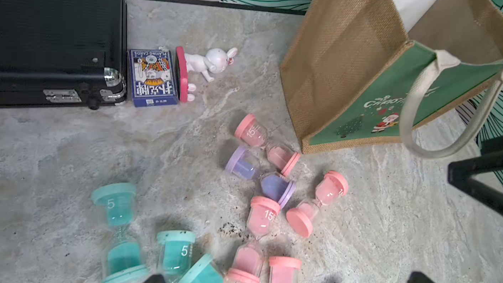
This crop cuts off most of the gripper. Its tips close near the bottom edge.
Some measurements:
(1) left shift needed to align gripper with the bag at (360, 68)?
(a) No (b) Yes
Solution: a
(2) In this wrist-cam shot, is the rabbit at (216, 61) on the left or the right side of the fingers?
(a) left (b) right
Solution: a
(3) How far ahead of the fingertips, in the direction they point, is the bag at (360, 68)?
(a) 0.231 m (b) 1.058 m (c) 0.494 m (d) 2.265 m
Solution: a
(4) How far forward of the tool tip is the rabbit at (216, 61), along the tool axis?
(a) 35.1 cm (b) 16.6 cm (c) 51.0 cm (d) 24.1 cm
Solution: a
